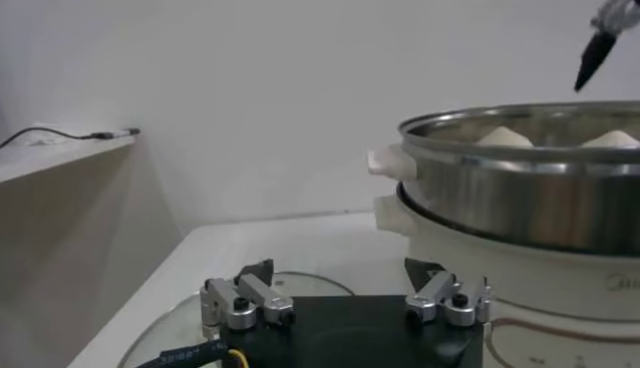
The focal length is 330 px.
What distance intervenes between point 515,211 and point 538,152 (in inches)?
1.76

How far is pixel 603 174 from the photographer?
0.201 metres

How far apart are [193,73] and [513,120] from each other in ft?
1.850

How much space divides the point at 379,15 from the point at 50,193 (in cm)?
78.8

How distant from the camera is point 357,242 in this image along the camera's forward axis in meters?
0.587

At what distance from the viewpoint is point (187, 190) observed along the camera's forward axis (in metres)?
0.717

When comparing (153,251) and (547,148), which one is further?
(153,251)

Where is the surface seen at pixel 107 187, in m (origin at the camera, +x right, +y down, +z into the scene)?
(-0.465, 0.007, 0.720)

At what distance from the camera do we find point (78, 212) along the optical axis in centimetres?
74.0

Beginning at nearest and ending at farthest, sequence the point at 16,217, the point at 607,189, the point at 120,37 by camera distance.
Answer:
the point at 607,189 → the point at 120,37 → the point at 16,217

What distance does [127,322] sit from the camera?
1.424ft

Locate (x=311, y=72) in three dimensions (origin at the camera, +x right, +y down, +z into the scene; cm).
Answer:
(-1.6, -21.4, 63.8)

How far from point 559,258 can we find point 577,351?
3.13 inches

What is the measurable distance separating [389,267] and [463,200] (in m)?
0.264

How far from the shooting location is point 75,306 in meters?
0.815

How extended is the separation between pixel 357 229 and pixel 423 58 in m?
0.347

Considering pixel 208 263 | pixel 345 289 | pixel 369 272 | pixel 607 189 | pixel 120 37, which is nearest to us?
pixel 607 189

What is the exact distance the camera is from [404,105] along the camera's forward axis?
2.130 feet

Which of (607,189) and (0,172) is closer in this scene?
(607,189)

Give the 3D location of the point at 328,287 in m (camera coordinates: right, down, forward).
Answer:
(0.012, 0.143, 0.455)

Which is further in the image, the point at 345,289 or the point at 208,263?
the point at 208,263

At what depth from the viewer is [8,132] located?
694 mm

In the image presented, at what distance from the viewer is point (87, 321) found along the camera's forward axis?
0.828 metres
